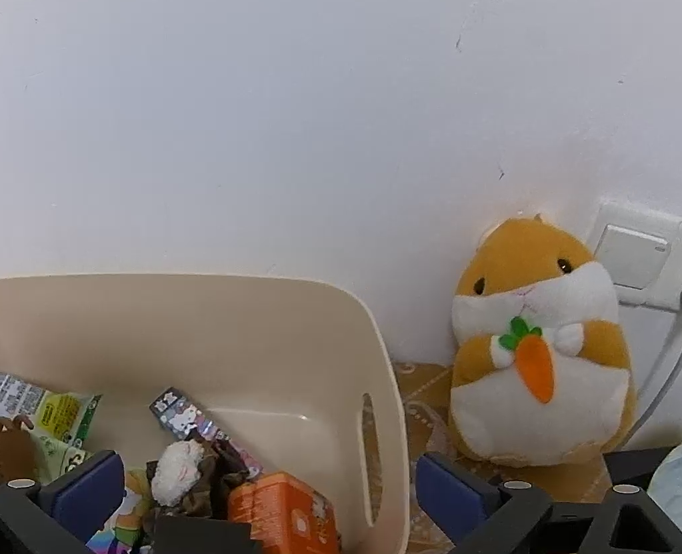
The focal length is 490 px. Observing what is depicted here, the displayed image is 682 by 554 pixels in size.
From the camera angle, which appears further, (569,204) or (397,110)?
(569,204)

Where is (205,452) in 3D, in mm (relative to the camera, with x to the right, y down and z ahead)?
(-74, 97, 257)

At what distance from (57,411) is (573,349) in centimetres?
33.6

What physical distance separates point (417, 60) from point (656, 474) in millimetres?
419

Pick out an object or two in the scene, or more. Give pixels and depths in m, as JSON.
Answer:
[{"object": "black box", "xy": [201, 551], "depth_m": 0.168}, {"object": "orange bottle", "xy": [287, 528], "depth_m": 0.207}, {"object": "wall socket", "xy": [641, 255], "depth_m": 0.369}, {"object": "orange hamster plush", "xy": [541, 355], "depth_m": 0.292}]

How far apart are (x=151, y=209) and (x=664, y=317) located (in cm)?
46.7

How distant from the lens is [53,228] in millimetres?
346

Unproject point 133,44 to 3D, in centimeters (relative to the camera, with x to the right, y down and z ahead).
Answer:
(-12.6, -15.3, 27.5)

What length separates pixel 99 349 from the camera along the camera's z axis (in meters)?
0.313

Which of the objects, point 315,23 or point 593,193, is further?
point 593,193

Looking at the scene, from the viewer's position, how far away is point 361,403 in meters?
0.287

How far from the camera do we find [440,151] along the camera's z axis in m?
0.328

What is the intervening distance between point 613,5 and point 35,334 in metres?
0.459

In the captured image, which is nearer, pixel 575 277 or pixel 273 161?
pixel 575 277

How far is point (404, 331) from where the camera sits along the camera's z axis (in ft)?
1.363

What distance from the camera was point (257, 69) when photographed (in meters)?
0.293

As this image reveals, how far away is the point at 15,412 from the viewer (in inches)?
10.12

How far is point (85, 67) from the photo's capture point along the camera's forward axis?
279mm
